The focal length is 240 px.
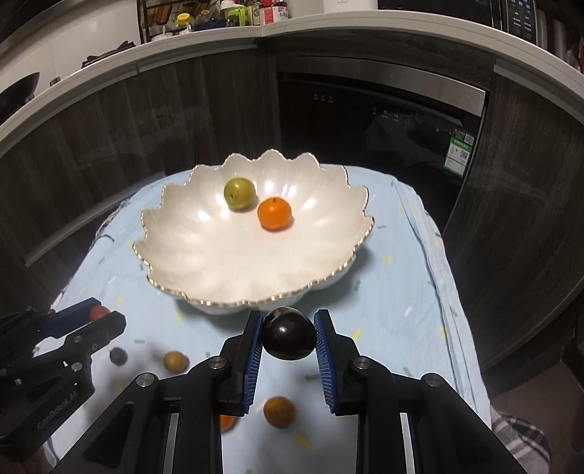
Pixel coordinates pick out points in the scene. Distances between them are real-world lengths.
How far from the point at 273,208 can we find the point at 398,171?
329mm

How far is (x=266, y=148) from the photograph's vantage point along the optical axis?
819 millimetres

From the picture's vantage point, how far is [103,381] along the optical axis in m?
0.168

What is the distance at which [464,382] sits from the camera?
0.510 feet

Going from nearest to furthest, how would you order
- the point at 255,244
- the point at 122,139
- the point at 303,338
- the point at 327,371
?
1. the point at 327,371
2. the point at 303,338
3. the point at 255,244
4. the point at 122,139

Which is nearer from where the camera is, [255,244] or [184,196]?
[255,244]

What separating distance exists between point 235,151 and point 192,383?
0.779 m

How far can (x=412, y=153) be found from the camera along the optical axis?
43.1 cm

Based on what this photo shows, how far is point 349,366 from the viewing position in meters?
0.075

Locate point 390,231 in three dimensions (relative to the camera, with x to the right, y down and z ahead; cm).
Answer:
(13.8, -0.9, 32.0)

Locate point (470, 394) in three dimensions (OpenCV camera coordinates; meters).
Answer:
(0.170, 0.145, 0.144)

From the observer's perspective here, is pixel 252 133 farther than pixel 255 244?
Yes

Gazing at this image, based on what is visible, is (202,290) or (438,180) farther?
(438,180)

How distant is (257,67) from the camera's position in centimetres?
61.7

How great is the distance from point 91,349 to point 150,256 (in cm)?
15.3

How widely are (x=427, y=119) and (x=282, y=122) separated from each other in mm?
492

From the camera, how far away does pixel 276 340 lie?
4.07 inches

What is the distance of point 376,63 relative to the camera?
1.233ft

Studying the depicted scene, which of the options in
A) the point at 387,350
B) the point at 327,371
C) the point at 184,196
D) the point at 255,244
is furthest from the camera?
the point at 184,196

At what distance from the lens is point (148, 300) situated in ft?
0.831

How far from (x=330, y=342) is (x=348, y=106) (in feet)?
1.817

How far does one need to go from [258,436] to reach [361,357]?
148 millimetres

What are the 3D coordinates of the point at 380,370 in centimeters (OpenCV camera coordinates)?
(3.1, 4.6, 7.1)
